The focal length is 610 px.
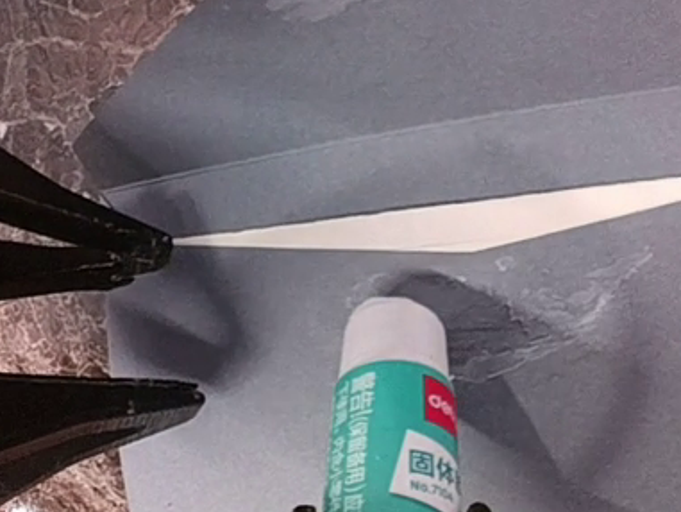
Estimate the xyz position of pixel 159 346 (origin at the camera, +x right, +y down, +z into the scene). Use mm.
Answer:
(-50, 25, 165)

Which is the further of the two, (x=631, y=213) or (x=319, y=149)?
(x=319, y=149)

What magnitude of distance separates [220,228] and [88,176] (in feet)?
0.18

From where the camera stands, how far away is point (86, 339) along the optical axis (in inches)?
7.08

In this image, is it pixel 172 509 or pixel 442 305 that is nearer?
pixel 442 305

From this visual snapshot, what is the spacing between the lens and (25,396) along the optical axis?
10.2cm

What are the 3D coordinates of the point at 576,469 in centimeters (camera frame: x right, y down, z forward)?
(4.9, 4.6, 11.7)

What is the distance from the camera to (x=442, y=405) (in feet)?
0.34

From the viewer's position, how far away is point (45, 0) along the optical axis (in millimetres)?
194

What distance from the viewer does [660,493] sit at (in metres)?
0.11

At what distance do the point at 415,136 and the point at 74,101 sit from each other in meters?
0.12

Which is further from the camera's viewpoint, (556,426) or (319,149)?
(319,149)

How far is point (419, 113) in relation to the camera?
0.430 feet

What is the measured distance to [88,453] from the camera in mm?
131

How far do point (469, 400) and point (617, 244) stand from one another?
0.149 ft

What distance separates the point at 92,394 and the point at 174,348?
50 mm

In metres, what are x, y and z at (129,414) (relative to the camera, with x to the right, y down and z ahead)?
(-0.043, 0.032, 0.118)

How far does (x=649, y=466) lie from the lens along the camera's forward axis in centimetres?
11.1

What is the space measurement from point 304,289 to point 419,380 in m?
0.05

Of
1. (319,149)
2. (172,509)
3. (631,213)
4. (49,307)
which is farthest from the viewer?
(49,307)

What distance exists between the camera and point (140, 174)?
0.17m

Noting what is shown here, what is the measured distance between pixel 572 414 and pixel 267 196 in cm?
8.7

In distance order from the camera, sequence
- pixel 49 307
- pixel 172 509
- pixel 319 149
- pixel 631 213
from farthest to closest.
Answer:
pixel 49 307 → pixel 172 509 → pixel 319 149 → pixel 631 213
